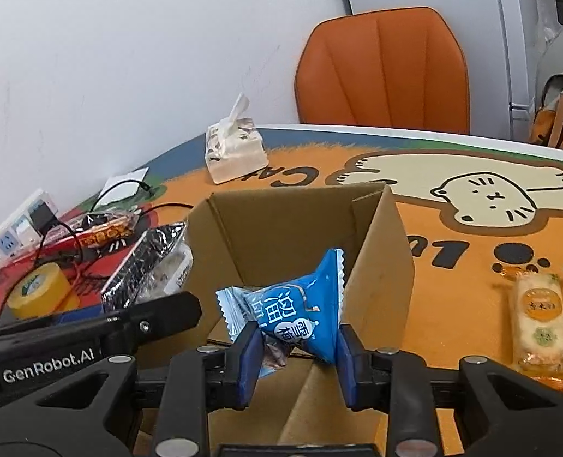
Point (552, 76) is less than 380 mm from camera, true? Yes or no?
No.
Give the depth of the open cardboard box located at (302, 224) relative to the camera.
312 mm.
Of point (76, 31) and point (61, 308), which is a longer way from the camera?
Point (76, 31).
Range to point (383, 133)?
627 mm.
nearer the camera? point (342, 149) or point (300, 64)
Point (342, 149).
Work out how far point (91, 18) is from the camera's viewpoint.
692 mm.
